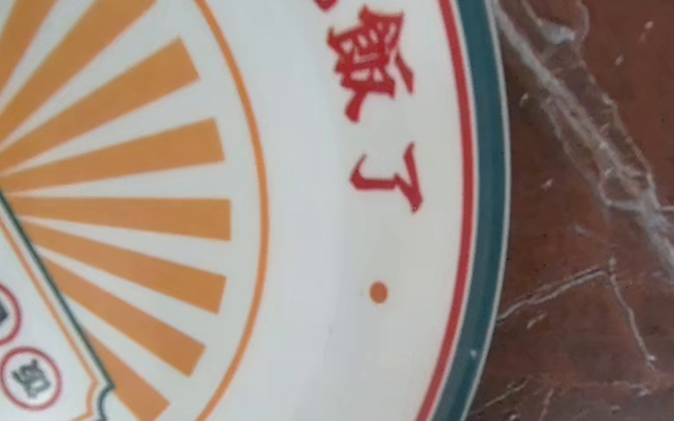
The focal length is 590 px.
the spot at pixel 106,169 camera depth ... 11.0 centimeters
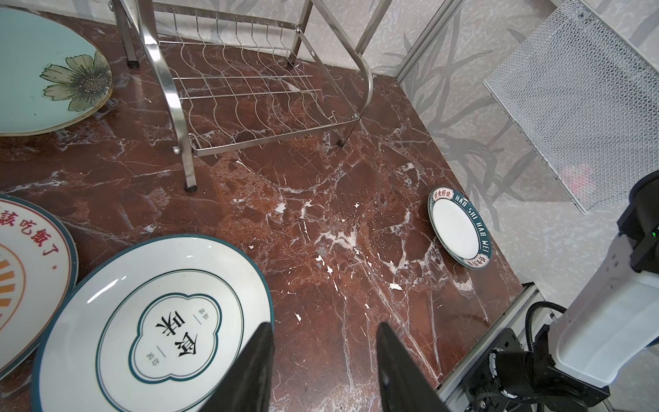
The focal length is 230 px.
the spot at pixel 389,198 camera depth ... 51.4 centimeters
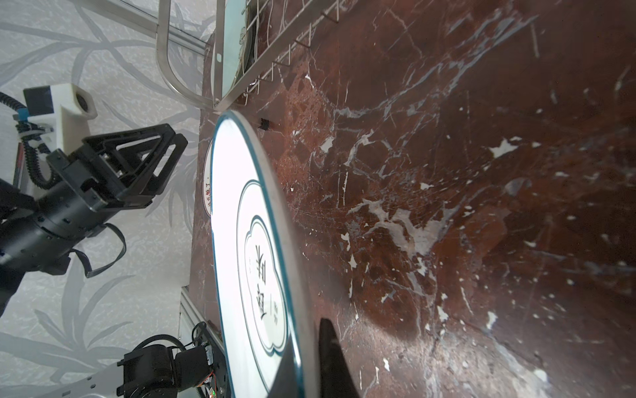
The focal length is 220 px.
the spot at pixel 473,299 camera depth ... 14.7 centimeters
